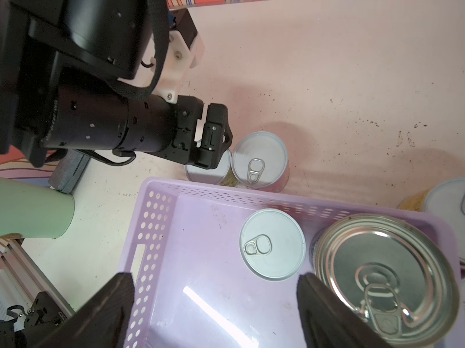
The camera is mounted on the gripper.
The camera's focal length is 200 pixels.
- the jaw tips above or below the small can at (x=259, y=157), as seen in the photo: below
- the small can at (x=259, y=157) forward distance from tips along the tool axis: 7.3 inches
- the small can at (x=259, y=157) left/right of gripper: right
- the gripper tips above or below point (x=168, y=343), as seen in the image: above
